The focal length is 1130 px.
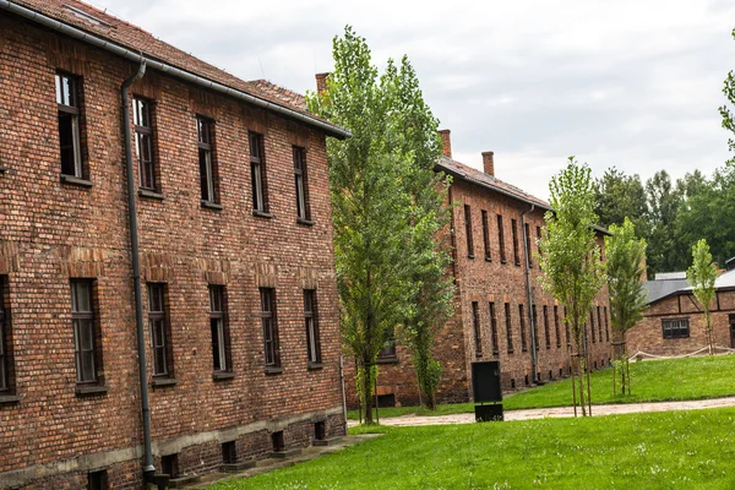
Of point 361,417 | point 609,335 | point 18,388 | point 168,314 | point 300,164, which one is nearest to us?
point 18,388

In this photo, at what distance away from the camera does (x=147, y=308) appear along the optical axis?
18422 millimetres

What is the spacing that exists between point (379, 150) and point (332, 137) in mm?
1266

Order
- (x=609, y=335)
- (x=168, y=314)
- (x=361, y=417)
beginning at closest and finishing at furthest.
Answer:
(x=168, y=314)
(x=361, y=417)
(x=609, y=335)

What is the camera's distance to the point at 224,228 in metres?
21.1

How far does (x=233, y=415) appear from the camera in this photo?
2075 centimetres

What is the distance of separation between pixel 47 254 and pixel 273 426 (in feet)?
25.6

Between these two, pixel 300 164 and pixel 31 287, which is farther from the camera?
pixel 300 164

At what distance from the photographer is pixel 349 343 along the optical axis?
2784cm

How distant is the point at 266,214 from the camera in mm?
22672

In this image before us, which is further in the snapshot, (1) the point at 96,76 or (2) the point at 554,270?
(2) the point at 554,270

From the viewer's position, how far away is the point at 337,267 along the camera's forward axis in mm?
27641

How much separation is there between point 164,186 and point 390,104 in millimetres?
11576

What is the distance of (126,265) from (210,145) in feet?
13.8

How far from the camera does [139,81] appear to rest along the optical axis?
1873 cm

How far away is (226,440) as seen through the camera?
20.3 m

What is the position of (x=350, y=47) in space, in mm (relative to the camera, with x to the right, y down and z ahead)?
(-433, -5178, 29500)

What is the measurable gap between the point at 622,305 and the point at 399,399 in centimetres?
871

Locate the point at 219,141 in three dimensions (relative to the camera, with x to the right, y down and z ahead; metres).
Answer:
(-2.79, -1.96, 21.33)

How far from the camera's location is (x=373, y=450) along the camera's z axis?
2183cm

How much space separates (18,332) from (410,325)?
60.2 feet

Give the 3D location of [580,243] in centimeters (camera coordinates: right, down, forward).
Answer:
(486, -4, 2577)

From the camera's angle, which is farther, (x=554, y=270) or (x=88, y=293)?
(x=554, y=270)
